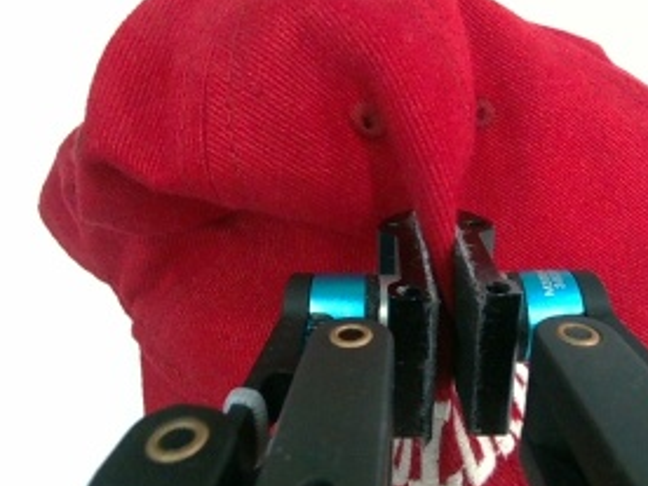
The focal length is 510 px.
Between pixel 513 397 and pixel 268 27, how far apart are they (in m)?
0.08

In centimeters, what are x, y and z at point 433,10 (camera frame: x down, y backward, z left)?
(-4.4, -9.3, -2.1)

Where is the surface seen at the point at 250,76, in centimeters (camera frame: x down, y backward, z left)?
(-2.9, -9.1, 1.3)

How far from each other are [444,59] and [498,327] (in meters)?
0.05

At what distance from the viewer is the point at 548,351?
62 mm

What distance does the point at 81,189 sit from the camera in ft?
0.36

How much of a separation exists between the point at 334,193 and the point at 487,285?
0.112 feet

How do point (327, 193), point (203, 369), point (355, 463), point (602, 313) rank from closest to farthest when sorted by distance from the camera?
point (355, 463)
point (602, 313)
point (327, 193)
point (203, 369)

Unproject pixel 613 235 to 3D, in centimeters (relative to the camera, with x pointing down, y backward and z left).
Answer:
(-0.1, -10.4, -6.3)

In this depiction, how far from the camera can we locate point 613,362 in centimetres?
5.8

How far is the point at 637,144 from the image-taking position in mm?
102

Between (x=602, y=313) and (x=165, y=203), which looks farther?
(x=165, y=203)

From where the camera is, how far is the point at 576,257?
0.347ft

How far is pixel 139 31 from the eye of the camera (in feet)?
0.33

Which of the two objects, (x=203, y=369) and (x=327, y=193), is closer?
(x=327, y=193)

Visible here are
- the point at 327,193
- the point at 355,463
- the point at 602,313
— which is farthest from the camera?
the point at 327,193

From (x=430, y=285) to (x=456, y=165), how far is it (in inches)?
0.94

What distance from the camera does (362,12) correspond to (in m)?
0.09

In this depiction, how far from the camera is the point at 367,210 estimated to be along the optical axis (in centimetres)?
9.8

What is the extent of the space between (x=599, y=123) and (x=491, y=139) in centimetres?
2.3

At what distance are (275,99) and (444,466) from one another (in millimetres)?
75

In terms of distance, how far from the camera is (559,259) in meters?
0.11

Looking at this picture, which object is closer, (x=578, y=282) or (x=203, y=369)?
(x=578, y=282)
